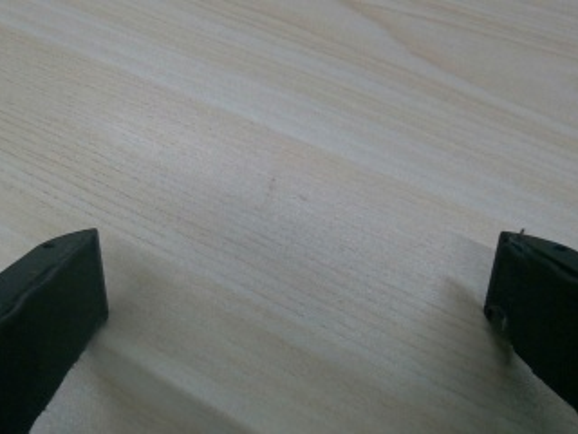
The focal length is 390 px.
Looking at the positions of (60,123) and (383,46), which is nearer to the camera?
(60,123)

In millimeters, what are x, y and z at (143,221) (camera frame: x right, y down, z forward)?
(-41, 1, 107)

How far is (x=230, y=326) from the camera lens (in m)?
0.096

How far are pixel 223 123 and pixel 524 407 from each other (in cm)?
10.8

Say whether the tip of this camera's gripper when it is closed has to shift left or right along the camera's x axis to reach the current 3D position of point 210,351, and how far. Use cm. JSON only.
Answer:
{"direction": "left", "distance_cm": 1.9}

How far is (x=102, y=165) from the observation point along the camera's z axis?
0.373 feet

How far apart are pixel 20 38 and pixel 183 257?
0.108 m

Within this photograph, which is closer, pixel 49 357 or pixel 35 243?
pixel 49 357

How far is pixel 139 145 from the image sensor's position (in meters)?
0.118

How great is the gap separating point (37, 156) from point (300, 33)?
99 mm

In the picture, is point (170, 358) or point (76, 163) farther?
point (76, 163)

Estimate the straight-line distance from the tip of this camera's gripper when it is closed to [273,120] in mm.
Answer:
39

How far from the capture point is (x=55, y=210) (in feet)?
0.349

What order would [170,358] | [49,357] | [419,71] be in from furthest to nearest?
[419,71]
[170,358]
[49,357]

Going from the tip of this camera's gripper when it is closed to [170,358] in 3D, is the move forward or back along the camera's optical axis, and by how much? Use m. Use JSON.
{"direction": "back", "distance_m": 0.021}

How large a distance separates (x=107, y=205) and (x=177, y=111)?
0.125ft

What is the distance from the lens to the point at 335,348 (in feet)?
0.313

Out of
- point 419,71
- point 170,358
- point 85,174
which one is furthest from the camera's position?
point 419,71

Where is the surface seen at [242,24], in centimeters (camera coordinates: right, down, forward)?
(-1.7, -7.2, 14.5)

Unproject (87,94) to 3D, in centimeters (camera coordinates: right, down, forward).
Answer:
(-6.7, -4.1, 12.5)

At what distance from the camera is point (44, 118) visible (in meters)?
0.120

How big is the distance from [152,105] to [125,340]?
74mm

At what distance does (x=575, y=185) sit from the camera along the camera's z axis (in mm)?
121

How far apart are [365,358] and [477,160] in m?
0.070

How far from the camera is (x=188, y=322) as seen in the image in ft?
0.313

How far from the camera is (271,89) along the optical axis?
0.131 m

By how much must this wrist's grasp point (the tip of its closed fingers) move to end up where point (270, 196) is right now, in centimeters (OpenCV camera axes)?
(-0.6, -1.2, 0.0)
